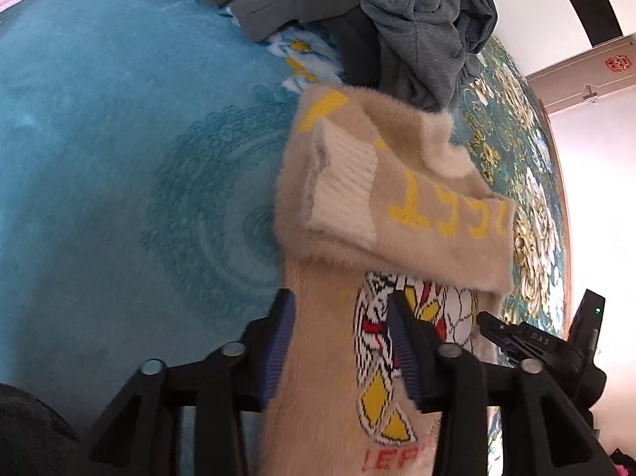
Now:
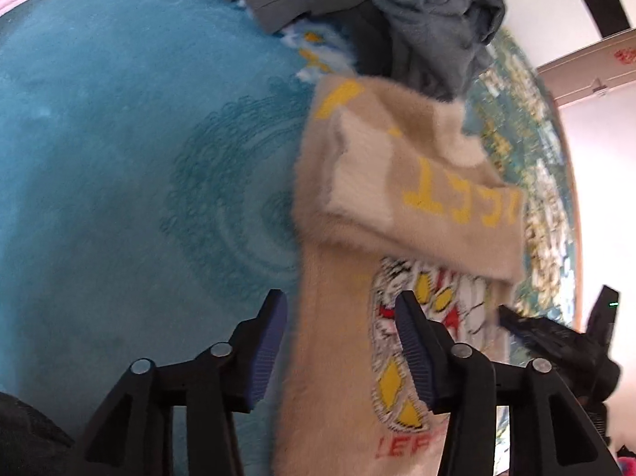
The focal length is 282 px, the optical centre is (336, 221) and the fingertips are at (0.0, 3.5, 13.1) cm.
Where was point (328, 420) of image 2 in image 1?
[313, 434]
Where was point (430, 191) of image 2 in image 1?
[416, 204]
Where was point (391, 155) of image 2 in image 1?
[376, 167]
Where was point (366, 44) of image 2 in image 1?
[353, 53]
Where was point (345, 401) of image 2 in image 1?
[331, 415]
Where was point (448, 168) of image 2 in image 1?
[435, 180]
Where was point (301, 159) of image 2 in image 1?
[283, 172]
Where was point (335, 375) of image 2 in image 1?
[319, 390]
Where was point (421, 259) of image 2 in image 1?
[406, 273]
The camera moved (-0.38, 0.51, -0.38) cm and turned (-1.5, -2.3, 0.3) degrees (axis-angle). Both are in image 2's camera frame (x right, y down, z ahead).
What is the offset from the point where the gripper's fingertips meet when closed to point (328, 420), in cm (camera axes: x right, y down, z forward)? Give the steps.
In image 1: (313, 434)
Lens distortion: too large to triangulate
Depth ≈ 17.1 cm
Right of the camera ≈ -0.6 cm
Down from the camera ≈ 14.8 cm
From the fingertips = (right, down, depth) - fingertips = (-0.6, 14.8, 17.1) - (0.0, 3.5, 13.1) = (-0.6, 11.3, 4.0) cm
Between the fingers? no
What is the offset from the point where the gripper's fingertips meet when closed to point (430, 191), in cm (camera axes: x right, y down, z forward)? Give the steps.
In image 1: (416, 204)
Lens distortion: small
With the camera's turn undone = (416, 204) rotated by (1.5, 2.3, -0.3) degrees = (428, 196)
Parallax in y = 196 - 191 = 5 px, too small to triangulate
Depth ≈ 22.5 cm
Right of the camera ≈ 7.8 cm
Down from the camera ≈ -2.5 cm
From the fingertips = (right, down, depth) - fingertips = (7.8, -2.5, 22.5) - (0.0, 3.5, 13.1) = (7.8, -6.0, 9.4) cm
Between the fingers? no
